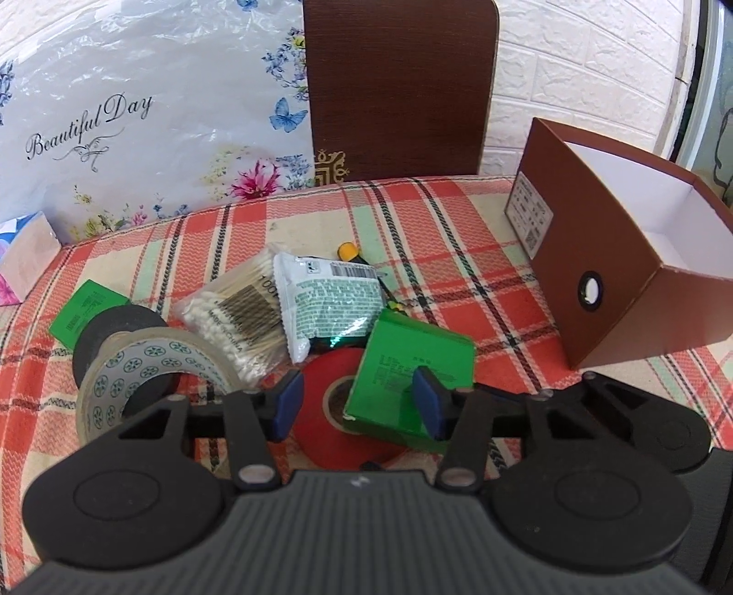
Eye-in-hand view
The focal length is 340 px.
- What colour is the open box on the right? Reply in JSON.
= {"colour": "brown"}
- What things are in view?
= There are rolls of tape, green boxes, a pack of cotton swabs, a small white and green packet, an open brown box and a floral plastic bag.
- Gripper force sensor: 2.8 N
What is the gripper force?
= The gripper force is 2.8 N.
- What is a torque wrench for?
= A torque wrench is used to tighten bolts or nuts to a set torque.
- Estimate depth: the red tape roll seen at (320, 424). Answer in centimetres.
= 16.6
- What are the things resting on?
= A plaid tablecloth
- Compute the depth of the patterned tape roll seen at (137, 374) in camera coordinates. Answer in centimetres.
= 16.0
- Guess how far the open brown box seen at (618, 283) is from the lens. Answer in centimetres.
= 15.4
